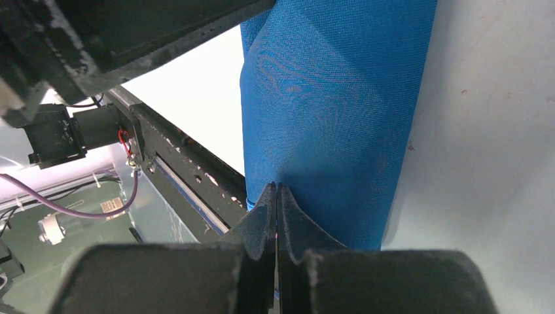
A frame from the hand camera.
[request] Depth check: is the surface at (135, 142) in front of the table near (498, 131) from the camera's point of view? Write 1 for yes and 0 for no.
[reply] 0
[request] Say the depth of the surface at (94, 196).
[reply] Its depth is about 78.7 cm.
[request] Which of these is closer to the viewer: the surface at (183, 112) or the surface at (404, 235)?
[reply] The surface at (404, 235) is closest.
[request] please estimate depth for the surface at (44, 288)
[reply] Somewhere near 82.7 cm.
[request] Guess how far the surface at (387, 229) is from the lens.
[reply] Depth: 12.7 cm.
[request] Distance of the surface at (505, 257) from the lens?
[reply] I'd say 9.3 cm.
